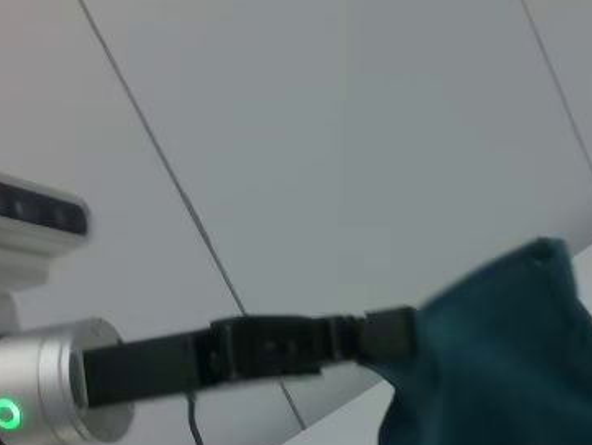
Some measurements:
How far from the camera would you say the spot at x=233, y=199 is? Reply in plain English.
The spot at x=233, y=199 appears at a camera distance of 0.878 metres.
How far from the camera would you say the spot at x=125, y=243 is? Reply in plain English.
The spot at x=125, y=243 appears at a camera distance of 0.843 metres.
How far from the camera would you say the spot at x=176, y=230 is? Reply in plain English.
The spot at x=176, y=230 appears at a camera distance of 0.859 metres.
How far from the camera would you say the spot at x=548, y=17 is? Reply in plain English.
The spot at x=548, y=17 appears at a camera distance of 0.993 metres.
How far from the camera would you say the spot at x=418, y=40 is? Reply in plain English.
The spot at x=418, y=40 appears at a camera distance of 0.943 metres.
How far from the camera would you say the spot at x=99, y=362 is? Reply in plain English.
The spot at x=99, y=362 appears at a camera distance of 0.446 metres.
